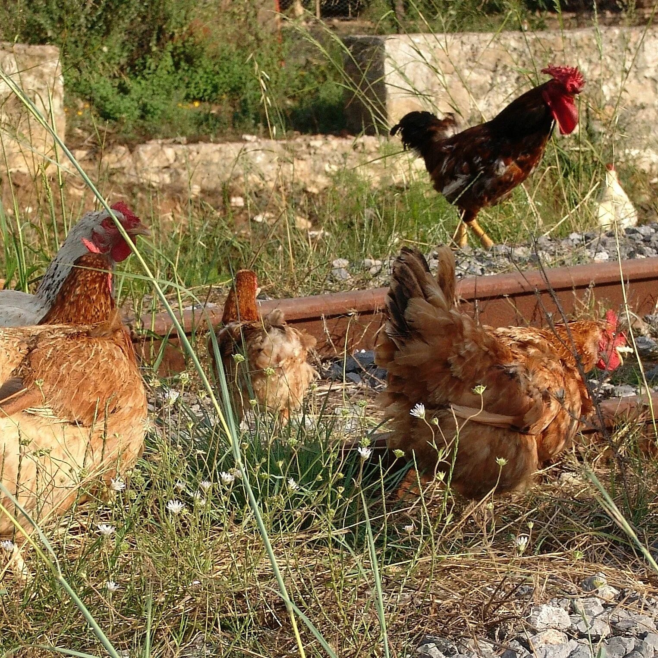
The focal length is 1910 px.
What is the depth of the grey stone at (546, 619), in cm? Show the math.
Edges: (526, 619), (570, 617)
Actual size ≈ 12.2 cm
Size in the image = √((570 - 526)² + (619 - 617)²) = 44 px
Depth = focal length × actual size / size in the image = 1910 × 12.2 / 44 = 529.6 cm
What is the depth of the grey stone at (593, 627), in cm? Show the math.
Edges: (570, 625), (611, 630)
Actual size ≈ 11.2 cm
Size in the image = √((611 - 570)² + (630 - 625)²) = 41 px
Depth = focal length × actual size / size in the image = 1910 × 11.2 / 41 = 521.8 cm
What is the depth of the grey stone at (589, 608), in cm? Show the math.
Edges: (573, 610), (603, 607)
Actual size ≈ 8.8 cm
Size in the image = √((603 - 573)² + (610 - 607)²) = 30 px
Depth = focal length × actual size / size in the image = 1910 × 8.8 / 30 = 560.3 cm
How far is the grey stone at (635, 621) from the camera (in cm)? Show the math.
Edges: (608, 615), (656, 626)
Actual size ≈ 13.6 cm
Size in the image = √((656 - 608)² + (626 - 615)²) = 49 px
Depth = focal length × actual size / size in the image = 1910 × 13.6 / 49 = 530.1 cm
